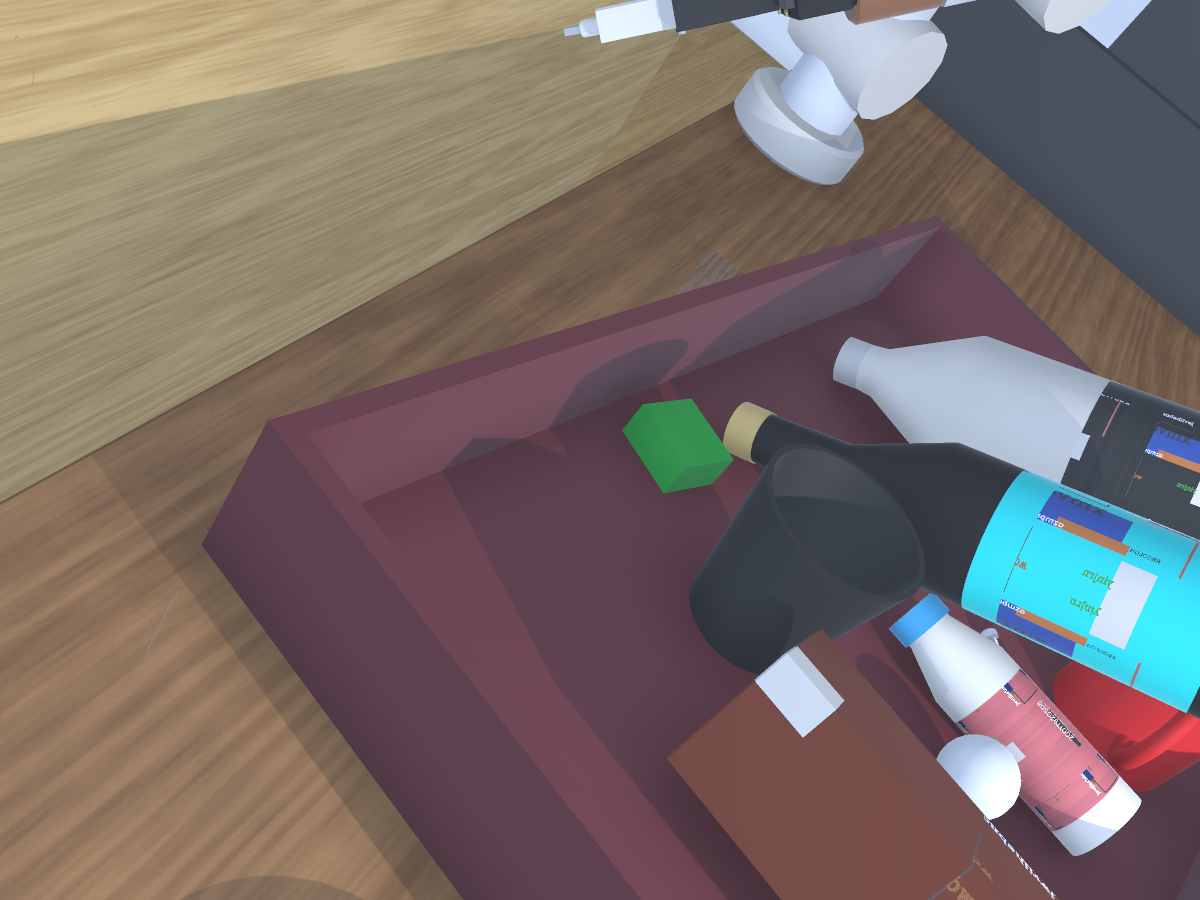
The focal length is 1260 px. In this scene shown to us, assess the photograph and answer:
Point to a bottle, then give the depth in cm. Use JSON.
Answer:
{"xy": [1019, 725], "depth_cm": 61.7}

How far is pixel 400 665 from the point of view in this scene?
1.416ft

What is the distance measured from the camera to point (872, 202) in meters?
1.053

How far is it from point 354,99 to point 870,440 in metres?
0.405

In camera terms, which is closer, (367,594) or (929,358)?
(367,594)

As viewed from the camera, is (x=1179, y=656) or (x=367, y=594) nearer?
(x=367, y=594)

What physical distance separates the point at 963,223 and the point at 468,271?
0.603 meters

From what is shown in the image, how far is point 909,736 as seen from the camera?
52.2 cm

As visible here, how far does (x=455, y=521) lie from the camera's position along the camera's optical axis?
55.9 cm

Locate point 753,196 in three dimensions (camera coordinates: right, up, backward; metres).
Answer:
(0.115, 0.189, -0.941)

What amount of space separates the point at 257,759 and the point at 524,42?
727mm

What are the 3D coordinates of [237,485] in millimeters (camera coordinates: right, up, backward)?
(-132, -13, -460)

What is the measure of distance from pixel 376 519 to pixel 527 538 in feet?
0.244

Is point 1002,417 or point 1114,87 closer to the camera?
point 1002,417

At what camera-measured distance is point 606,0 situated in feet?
3.630

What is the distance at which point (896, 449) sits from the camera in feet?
2.107

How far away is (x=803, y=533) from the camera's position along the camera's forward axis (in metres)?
0.619

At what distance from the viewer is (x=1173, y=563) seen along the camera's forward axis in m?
0.567
